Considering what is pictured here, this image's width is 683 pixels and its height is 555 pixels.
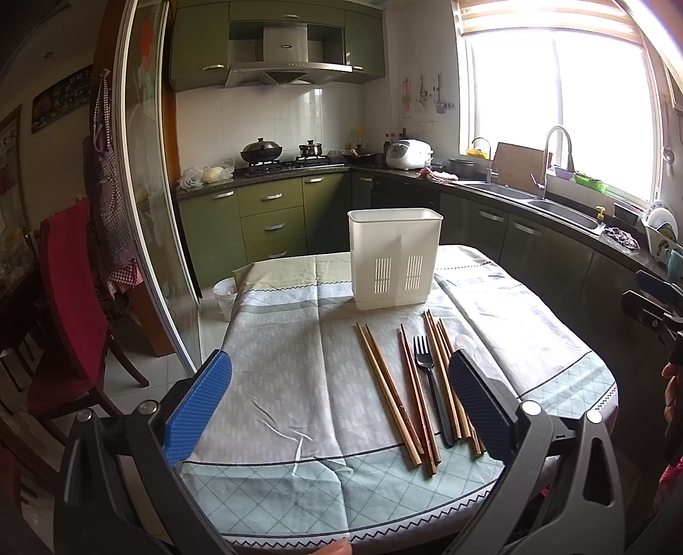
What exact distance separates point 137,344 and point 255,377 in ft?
5.238

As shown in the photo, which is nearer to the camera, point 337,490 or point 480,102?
point 337,490

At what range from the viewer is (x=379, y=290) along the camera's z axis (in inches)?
16.85

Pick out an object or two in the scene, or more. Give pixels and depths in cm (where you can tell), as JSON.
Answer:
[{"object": "black plastic fork", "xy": [431, 384], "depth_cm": 29.7}, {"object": "glass sliding door", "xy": [141, 192]}, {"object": "red chair", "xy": [71, 299]}, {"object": "white slotted utensil holder", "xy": [395, 257], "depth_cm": 39.8}]

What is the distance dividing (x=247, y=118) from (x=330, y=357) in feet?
7.165

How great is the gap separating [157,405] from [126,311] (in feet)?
7.020

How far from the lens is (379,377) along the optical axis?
0.315 metres

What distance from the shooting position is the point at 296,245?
1.968 m

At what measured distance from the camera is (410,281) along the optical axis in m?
0.426

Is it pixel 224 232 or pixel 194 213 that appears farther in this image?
pixel 224 232

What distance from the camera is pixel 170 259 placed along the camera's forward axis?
3.541ft

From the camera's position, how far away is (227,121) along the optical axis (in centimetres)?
173.2

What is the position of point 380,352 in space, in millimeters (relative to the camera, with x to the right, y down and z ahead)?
(58, 101, 353)

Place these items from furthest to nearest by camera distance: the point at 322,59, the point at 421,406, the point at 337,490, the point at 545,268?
the point at 322,59 > the point at 545,268 > the point at 421,406 > the point at 337,490

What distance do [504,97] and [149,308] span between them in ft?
8.193

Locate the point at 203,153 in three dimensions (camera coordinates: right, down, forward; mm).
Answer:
(-1104, -1035, 1756)

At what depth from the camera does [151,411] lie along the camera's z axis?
0.200 ft

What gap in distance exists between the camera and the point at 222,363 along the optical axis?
0.103m
